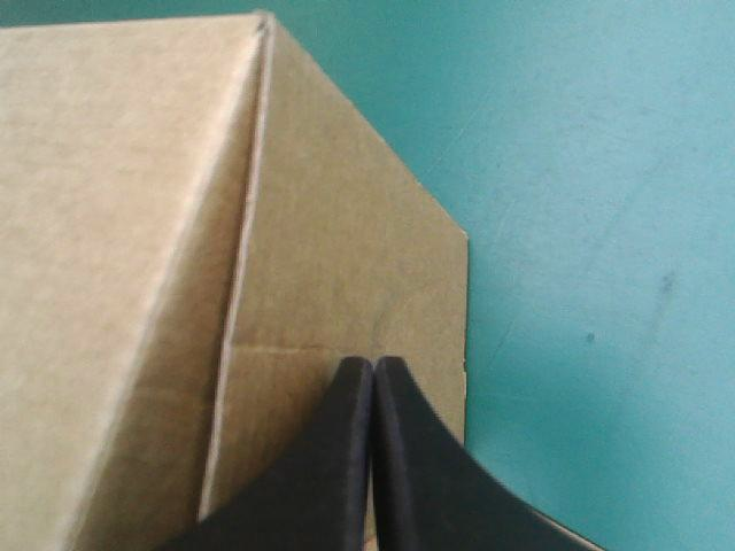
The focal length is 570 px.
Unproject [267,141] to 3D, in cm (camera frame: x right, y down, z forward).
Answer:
(-1.7, -1.9, 9.8)

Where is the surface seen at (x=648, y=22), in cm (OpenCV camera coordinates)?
(12.8, -10.3, 26.0)

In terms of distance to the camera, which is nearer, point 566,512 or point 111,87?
point 111,87

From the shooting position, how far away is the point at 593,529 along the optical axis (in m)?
0.235

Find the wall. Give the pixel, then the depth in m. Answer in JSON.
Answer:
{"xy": [334, 277], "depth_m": 0.125}

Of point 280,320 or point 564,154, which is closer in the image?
point 280,320

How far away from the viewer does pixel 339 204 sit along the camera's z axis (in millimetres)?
127

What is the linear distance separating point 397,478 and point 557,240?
203 millimetres

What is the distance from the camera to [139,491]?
0.079m

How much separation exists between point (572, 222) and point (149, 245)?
21.4 centimetres

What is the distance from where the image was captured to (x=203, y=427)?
0.291 feet

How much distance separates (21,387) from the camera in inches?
3.20

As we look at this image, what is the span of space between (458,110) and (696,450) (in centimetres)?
18.0

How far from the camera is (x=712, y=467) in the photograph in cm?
22.6

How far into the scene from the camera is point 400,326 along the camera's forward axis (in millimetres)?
171

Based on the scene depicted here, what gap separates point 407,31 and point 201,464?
0.258 metres

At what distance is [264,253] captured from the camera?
0.099 meters
